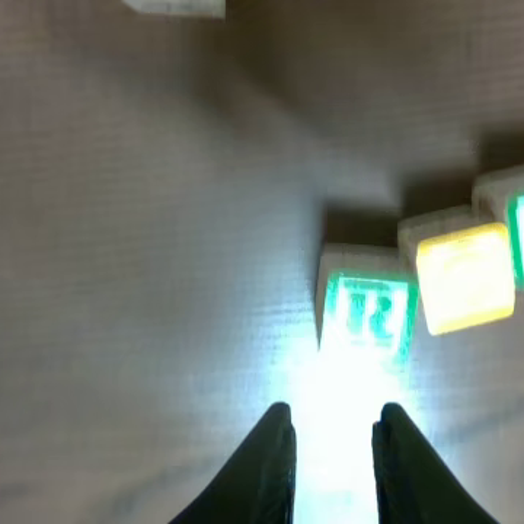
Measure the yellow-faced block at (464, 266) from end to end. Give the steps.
Real size ≈ 3.1 cm
Edges: (458, 231), (476, 323)
Apparent size = √((476 - 458)² + (323 - 231)²) = 94 px
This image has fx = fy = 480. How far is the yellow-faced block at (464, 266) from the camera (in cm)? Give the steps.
Distance = focal length · real size / apparent size = 480 · 3.1 / 94 = 15.8 cm
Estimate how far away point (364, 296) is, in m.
0.147
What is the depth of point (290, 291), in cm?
17.8
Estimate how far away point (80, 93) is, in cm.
15.2
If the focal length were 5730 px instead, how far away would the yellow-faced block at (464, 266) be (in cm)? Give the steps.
Distance = focal length · real size / apparent size = 5730 · 3.1 / 94 = 189.0 cm
